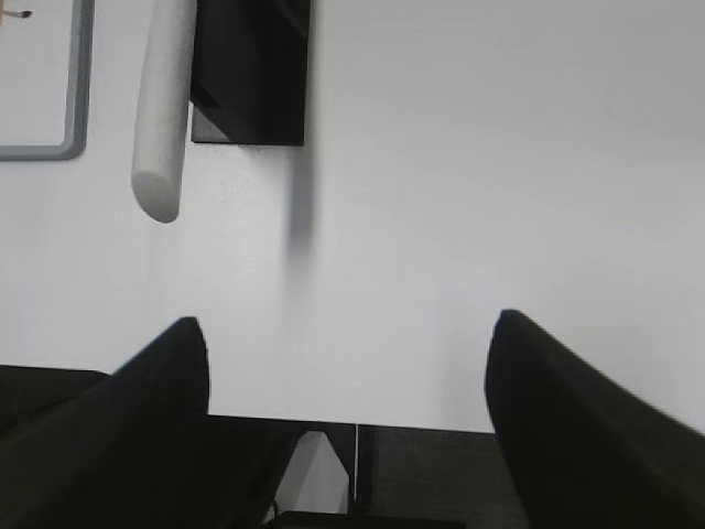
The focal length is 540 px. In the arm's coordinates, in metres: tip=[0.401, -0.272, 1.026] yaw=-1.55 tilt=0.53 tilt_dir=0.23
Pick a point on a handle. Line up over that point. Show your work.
Handle: pixel (164, 109)
Going straight down, the gripper lands at: (387, 314)
Gap right in the image ≈ -0.088 m
Gap up in the image ≈ 0.093 m
Image right, in the arm's axes = (cos(yaw), sin(yaw)) = (cos(-1.55), sin(-1.55)) = (0.021, -1.000)
Image up, in the arm's axes = (-sin(yaw), cos(yaw)) = (1.000, 0.021)
Move = gap right · image right + gap up · image up = -0.088 · (0.021, -1.000) + 0.093 · (1.000, 0.021) = (0.091, 0.090) m
New position = tip + move = (0.401, -0.272) + (0.091, 0.090) = (0.492, -0.182) m
Length of the move = √(0.091² + 0.090²) = 0.128 m
Already lined up (within 0.02 m)? 0.128 ≥ 0.02, so no
